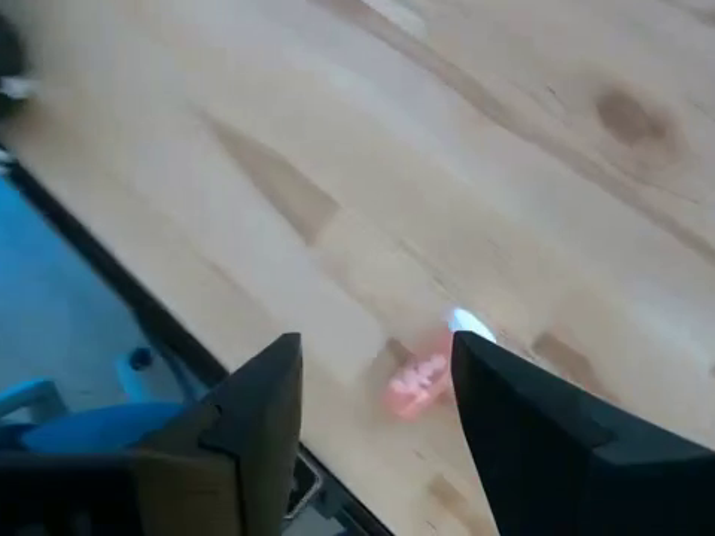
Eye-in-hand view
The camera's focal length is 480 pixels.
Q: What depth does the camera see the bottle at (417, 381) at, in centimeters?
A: 26.2
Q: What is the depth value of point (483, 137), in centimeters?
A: 24.5
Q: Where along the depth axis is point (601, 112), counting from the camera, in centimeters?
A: 22.7
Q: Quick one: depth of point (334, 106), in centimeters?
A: 27.0
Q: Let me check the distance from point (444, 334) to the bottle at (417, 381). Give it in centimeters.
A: 3.0
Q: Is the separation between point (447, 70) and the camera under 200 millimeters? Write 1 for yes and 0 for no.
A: 0
